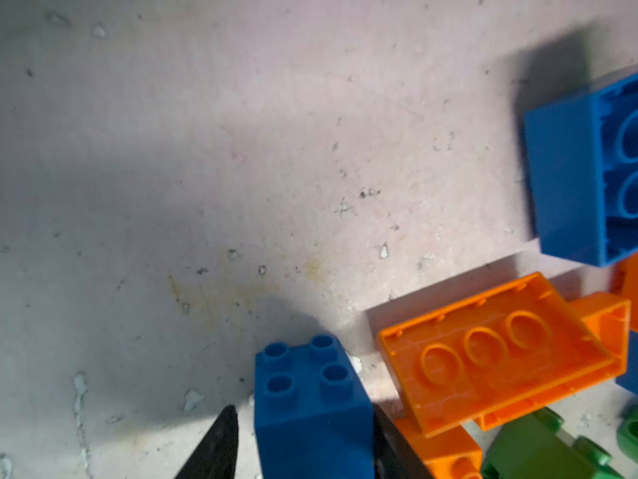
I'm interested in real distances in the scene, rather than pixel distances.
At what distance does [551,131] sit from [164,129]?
0.12 m

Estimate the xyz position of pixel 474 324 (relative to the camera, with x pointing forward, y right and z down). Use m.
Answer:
(0.101, 0.057, 0.030)

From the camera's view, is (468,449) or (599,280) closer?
(468,449)

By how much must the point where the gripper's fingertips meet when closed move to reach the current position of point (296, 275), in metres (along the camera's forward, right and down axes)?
(0.003, 0.000, -0.046)

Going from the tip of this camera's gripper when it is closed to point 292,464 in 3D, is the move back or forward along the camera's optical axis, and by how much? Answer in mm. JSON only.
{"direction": "back", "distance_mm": 22}

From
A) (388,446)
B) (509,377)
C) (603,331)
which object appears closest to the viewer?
(388,446)

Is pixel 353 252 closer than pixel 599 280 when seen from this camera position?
Yes

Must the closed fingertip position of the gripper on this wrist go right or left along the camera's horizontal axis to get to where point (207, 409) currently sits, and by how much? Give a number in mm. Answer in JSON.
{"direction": "left", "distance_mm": 34}

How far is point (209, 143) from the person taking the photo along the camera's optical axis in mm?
79

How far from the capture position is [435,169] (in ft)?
0.32

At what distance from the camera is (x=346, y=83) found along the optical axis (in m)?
0.09

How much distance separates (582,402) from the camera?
0.14 metres

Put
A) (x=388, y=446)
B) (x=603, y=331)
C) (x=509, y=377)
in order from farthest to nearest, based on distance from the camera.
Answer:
(x=603, y=331) → (x=509, y=377) → (x=388, y=446)

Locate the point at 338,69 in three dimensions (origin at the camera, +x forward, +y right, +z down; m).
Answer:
(0.084, 0.005, -0.046)

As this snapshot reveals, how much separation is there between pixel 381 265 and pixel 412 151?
37 mm

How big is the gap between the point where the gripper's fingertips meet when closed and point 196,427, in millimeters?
40

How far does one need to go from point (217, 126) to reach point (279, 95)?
2.0 cm

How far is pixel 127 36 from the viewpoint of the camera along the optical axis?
71 mm

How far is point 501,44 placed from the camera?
0.307 feet

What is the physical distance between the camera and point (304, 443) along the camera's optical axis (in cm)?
6.7

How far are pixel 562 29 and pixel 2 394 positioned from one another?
0.697ft

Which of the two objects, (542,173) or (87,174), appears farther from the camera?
(542,173)

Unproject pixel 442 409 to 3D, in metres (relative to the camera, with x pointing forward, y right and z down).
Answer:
(0.085, 0.039, 0.051)

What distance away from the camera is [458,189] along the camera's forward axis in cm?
10.0

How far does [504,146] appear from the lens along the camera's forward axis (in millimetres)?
101

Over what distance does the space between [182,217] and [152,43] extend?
43mm

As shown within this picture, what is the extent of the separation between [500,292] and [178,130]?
4.86 inches
